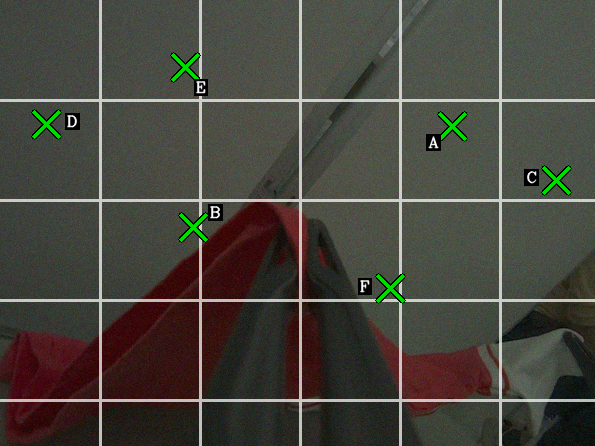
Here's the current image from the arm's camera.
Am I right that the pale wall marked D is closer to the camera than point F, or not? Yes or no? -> yes
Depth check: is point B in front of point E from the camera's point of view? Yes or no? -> no
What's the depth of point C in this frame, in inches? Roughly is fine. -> roughly 27 inches
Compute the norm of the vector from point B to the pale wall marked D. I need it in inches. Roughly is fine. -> roughly 9 inches
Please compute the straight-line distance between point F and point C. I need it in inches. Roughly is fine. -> roughly 18 inches
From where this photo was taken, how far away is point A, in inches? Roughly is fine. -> roughly 21 inches
